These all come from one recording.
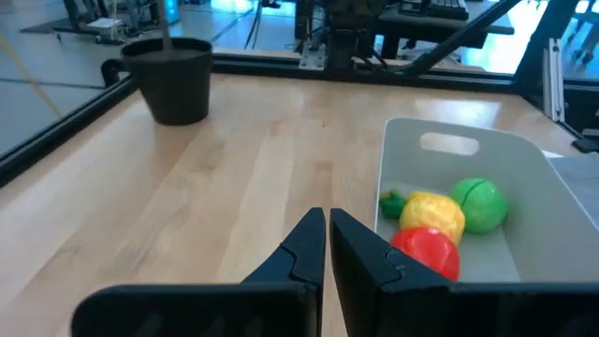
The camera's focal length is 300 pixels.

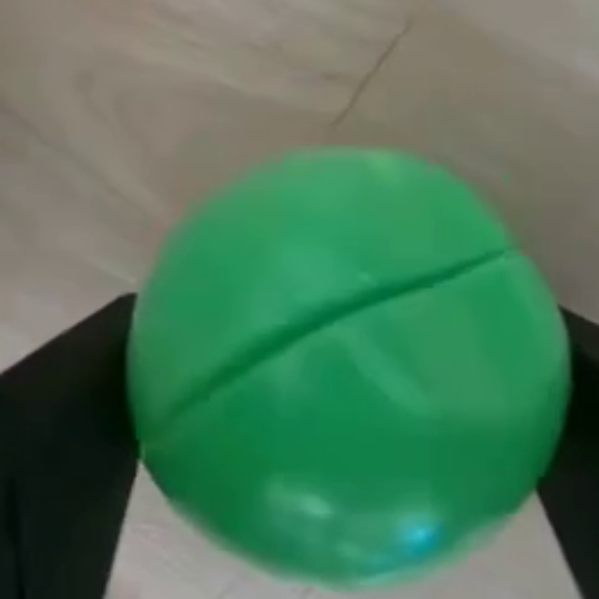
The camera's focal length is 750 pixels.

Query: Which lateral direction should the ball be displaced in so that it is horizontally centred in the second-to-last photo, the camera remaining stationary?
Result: left
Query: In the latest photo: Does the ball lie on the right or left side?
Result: left
